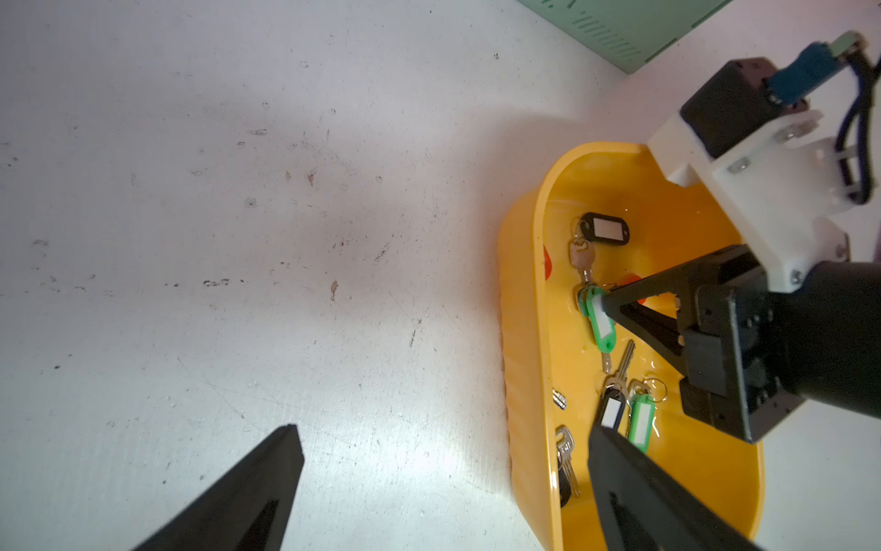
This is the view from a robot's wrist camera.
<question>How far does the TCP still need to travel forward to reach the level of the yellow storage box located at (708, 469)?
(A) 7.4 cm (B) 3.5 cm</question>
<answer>A</answer>
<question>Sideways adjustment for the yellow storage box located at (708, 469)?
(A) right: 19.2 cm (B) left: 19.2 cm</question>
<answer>A</answer>
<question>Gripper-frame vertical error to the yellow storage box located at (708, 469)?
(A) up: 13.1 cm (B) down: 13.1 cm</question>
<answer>B</answer>
